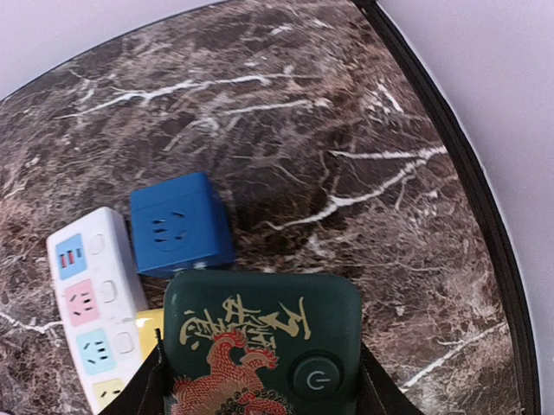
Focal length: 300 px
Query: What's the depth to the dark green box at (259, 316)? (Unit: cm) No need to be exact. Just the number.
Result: 7
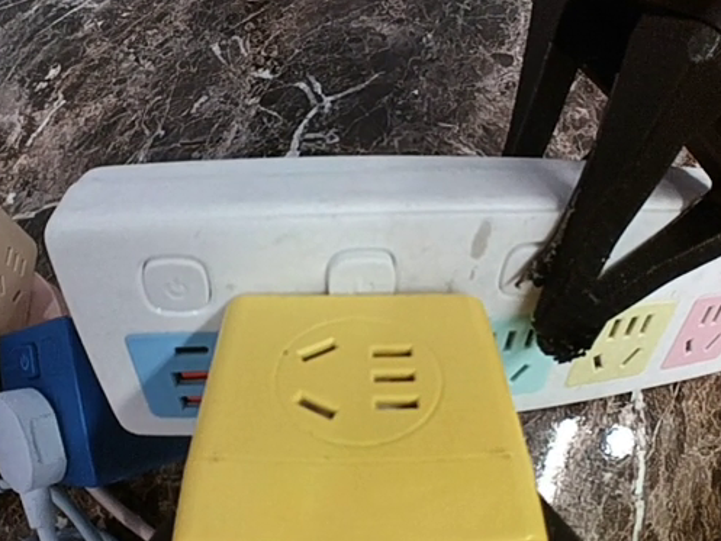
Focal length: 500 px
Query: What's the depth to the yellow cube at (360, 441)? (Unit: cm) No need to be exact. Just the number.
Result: 8
